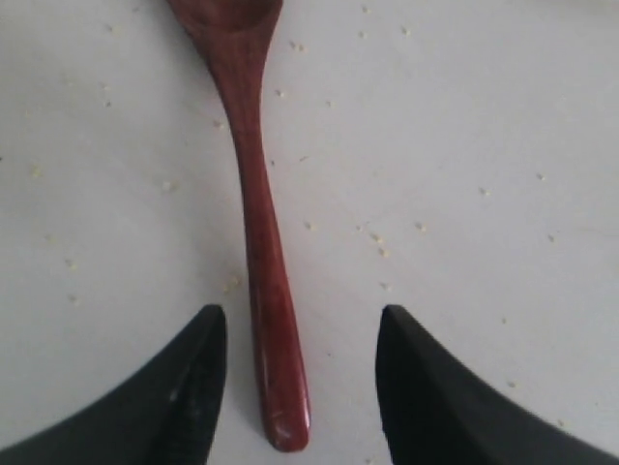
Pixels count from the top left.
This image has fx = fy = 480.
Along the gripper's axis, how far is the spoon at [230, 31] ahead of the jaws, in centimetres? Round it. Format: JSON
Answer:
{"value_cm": 7}
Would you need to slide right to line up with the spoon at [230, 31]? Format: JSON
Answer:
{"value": false}
